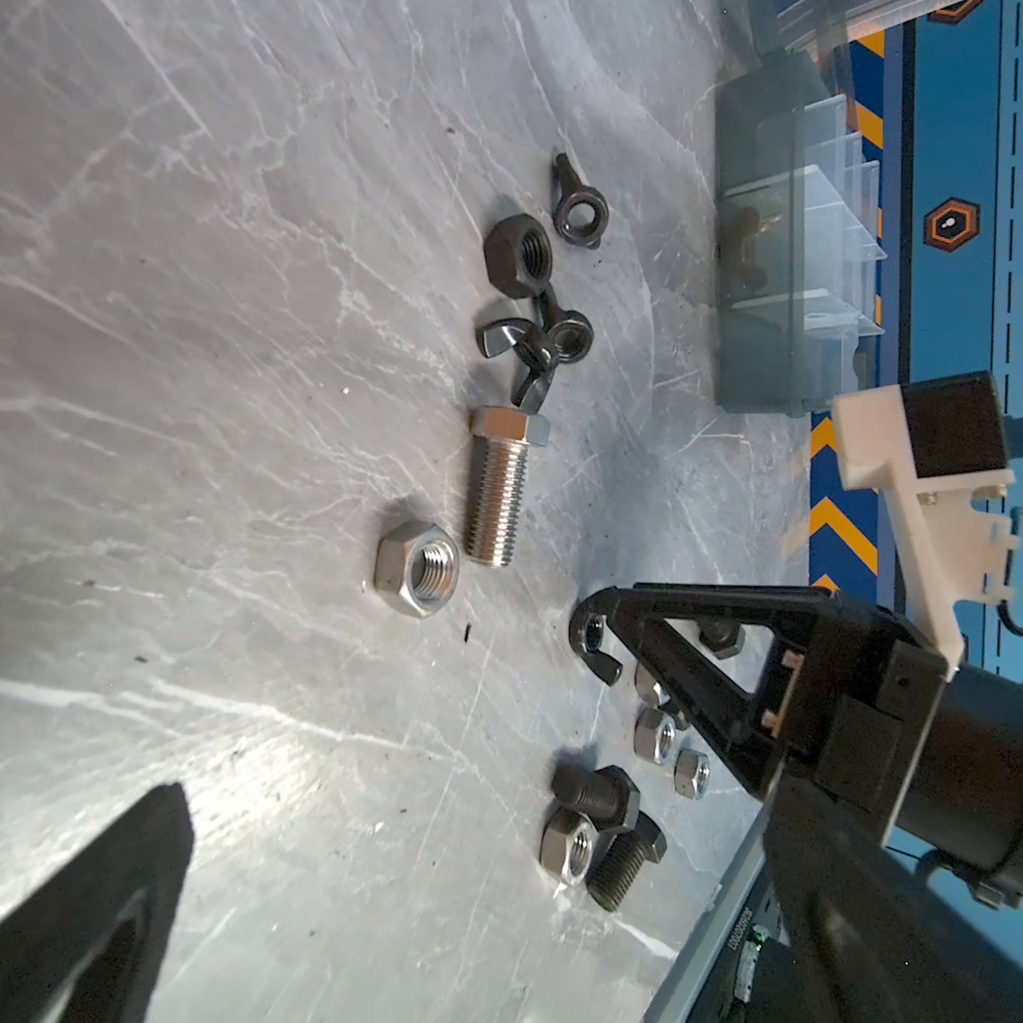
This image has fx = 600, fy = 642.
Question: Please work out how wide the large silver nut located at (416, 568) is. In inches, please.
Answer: About 1.0 inches across.

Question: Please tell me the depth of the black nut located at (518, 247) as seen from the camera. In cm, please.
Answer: That's 20.6 centimeters.

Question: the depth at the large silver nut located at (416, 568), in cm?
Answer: Estimated at 18.0 centimeters.

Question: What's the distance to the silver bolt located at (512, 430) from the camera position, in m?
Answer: 0.194 meters or so.

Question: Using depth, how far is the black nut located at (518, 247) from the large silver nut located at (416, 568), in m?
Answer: That's roughly 0.107 meters.

